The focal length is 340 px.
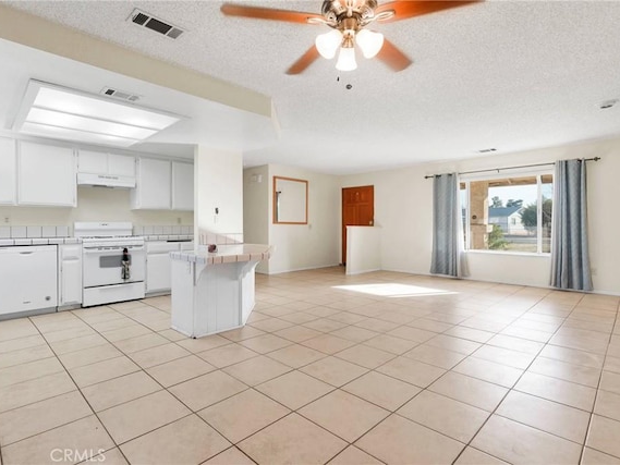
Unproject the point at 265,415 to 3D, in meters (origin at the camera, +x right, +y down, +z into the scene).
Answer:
(-0.25, 1.02, 1.88)

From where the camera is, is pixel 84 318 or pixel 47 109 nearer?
pixel 47 109

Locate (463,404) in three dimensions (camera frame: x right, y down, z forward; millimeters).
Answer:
(904, 1016, 2037)

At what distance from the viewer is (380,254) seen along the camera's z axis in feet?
26.3

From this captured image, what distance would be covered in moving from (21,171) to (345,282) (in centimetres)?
504

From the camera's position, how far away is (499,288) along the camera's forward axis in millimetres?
5810

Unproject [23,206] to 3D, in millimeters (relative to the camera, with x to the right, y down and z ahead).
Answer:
(-3708, -339, 4259)

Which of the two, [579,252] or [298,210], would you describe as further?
[298,210]

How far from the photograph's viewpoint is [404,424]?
1829 mm

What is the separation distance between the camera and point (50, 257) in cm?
401

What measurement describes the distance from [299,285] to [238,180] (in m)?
2.06

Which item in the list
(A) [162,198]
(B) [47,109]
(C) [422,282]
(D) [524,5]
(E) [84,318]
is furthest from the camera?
(C) [422,282]

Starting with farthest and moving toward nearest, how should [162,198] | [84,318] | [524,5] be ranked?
[162,198]
[84,318]
[524,5]

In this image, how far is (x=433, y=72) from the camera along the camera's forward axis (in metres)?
2.88

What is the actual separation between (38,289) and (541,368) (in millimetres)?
5097

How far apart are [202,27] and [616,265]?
6.32m

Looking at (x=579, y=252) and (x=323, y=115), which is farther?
(x=579, y=252)

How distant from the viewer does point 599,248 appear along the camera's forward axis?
5326 mm

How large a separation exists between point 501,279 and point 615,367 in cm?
391

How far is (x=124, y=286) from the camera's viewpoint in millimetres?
4539

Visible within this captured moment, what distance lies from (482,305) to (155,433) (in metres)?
4.16

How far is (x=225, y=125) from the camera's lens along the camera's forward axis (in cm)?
377

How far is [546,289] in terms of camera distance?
18.7 ft
